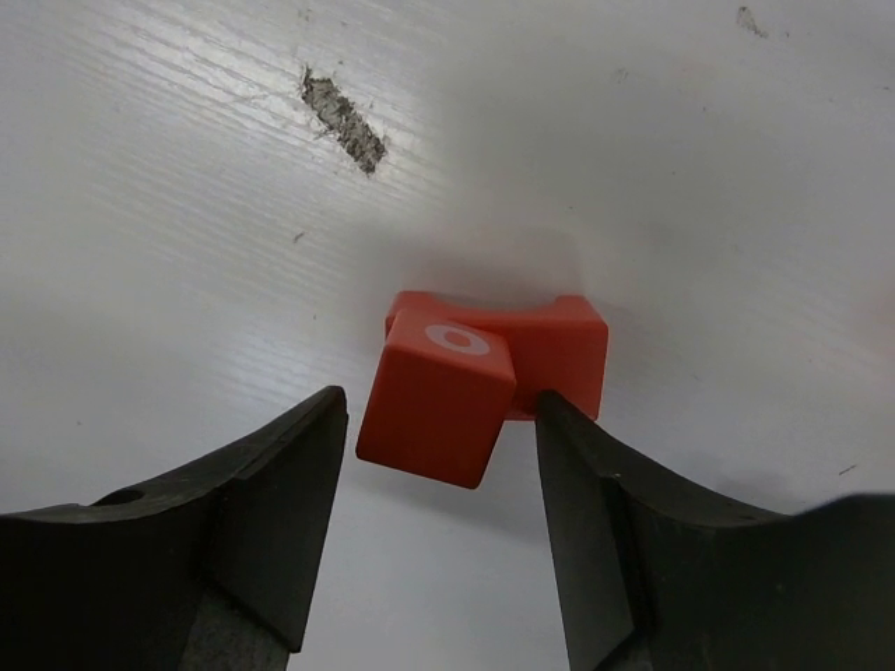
need to line the fingers up with the notched red-orange block, which way, left or right?

Right.

How far would the fingers have to move in a straight line to touch the red-orange cube?

1 inch.

